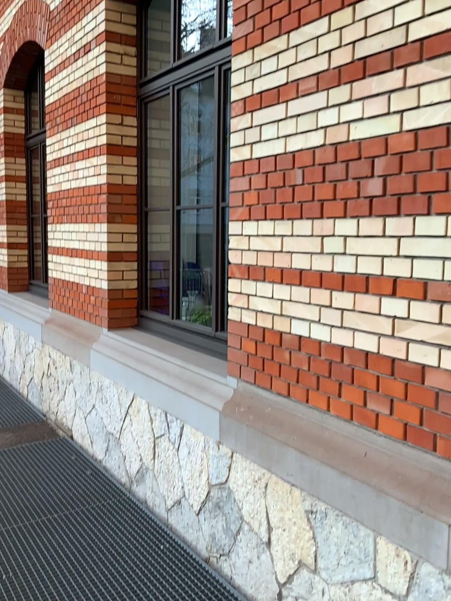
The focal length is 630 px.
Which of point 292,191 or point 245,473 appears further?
point 245,473

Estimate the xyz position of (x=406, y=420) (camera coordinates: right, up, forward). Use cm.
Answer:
(62, -41, 220)

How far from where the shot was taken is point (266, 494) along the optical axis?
109 inches

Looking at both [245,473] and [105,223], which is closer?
[245,473]

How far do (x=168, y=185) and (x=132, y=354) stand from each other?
120 centimetres

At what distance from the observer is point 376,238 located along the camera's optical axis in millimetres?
2286

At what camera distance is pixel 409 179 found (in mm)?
2139

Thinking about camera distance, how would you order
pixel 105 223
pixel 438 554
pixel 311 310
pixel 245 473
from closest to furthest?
pixel 438 554
pixel 311 310
pixel 245 473
pixel 105 223

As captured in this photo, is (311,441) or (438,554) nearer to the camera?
(438,554)

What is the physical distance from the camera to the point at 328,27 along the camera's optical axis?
243 centimetres

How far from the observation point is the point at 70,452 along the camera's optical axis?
4659 mm

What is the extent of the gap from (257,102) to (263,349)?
113cm

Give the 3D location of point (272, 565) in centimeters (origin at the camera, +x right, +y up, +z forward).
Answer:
(20, -115, 275)

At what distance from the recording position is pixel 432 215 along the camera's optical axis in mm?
2060

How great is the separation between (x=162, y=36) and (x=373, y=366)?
3051mm

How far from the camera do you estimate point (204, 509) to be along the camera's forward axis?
130 inches

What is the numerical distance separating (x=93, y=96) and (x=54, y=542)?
10.3 ft

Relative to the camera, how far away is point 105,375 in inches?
175

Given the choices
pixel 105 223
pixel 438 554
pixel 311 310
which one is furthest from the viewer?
pixel 105 223

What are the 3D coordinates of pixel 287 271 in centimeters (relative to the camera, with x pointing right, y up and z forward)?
(27, 13, 275)

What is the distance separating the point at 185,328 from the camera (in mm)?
4226

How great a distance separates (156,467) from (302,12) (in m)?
2.59

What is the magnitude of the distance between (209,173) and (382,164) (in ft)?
5.68
